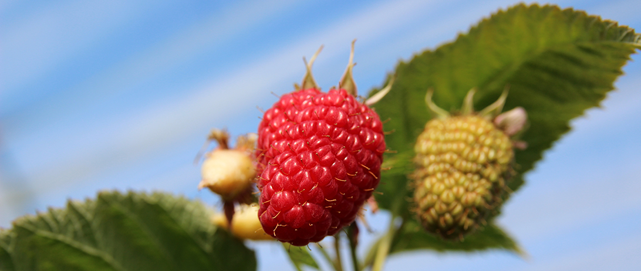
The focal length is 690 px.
distance camera the unripe green raspberry at (459, 172)
I need it in centimetres. Reply in plain English. The z-distance from the camera to the unripe green raspberry at (459, 172) is 12.0 cm.
Checking: how far is the red raspberry at (316, 162) from my camera right now? I need it in centimetres. Reply in plain English. Measured from the camera, the red raspberry at (316, 162) is 9.6 cm away.
Can you tell how far the point at (398, 94) is from the camera? I need it in centimetres. Reply in plain English. The distance from the camera to the point at (398, 94) comes out to 14.7 cm.
Give me the direct distance from the point at (550, 109) to the unripe green raspberry at (459, 172). I need it in centimetres. Reply in plain English. The point at (550, 109) and the unripe green raspberry at (459, 172) are 3.6 cm apart.
Work out how far the point at (549, 111) is from the red raspberry at (316, 162). I need it in centimetres. Reply in plain English. The distance from the point at (549, 111) to the red raspberry at (316, 162) is 7.0 cm.
Checking: how far is the point at (499, 81) from the point at (398, 94)? I need it in centimetres. Reply in plain English. The 3D distance between the point at (499, 81) and the point at (398, 94) comes to 2.1 cm.
